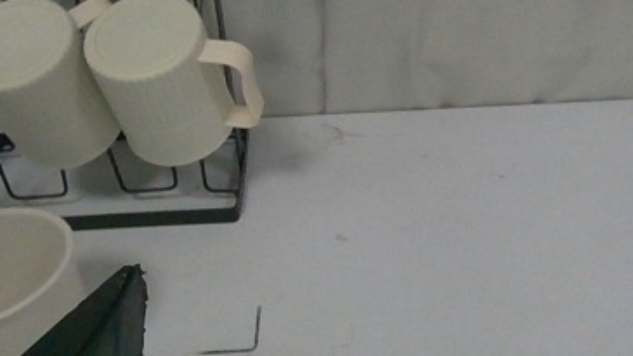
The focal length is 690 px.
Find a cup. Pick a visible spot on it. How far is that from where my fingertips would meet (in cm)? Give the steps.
Where the fingertips would meet: at (398, 269), depth ≈ 10.0 cm
Cup: at (153, 58), depth ≈ 42.0 cm
Forward = object depth − fingertip depth = 42.0 − 10.0 = 32.0 cm
Right of the fingertips ≈ -12.4 cm
Down from the fingertips ≈ -5.7 cm
Distance = √(forward² + right² + down²) = √(32.0² + (-12.4)² + (-5.7)²) = 34.8 cm
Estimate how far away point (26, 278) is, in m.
0.413
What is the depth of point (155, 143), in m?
0.466
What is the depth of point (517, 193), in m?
0.540
